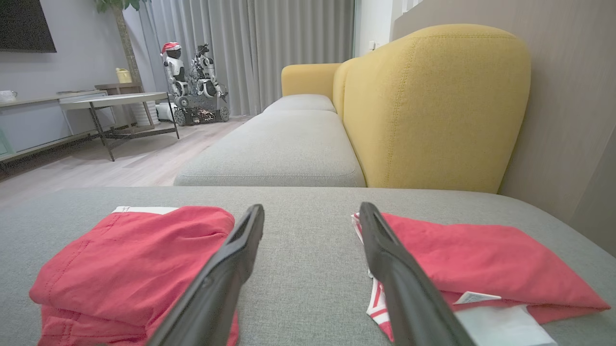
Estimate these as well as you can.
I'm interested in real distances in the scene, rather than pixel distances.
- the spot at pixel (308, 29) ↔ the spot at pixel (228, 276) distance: 388 centimetres.
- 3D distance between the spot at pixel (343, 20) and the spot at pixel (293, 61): 85 centimetres.
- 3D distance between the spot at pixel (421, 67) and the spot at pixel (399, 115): 10 centimetres.
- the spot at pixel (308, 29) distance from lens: 321 centimetres.
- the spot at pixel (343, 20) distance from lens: 315 centimetres.
